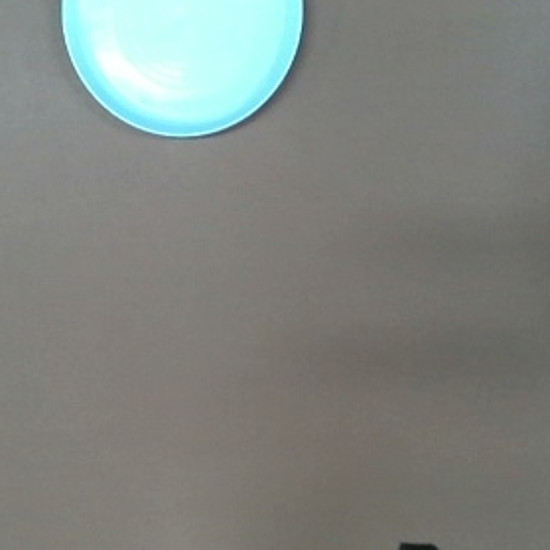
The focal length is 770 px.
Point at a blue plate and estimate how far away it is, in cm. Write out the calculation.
Location: (184, 4)
Edges: (64, 10), (302, 10)
Size in the image = 302 - 64 = 238 px
True size ≈ 18.3 cm
Depth = focal length * true size / size in the image = 770 * 18.3 / 238 = 59.2 cm
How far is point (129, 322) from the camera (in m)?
0.653
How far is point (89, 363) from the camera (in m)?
0.662
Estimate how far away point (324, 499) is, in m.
0.678
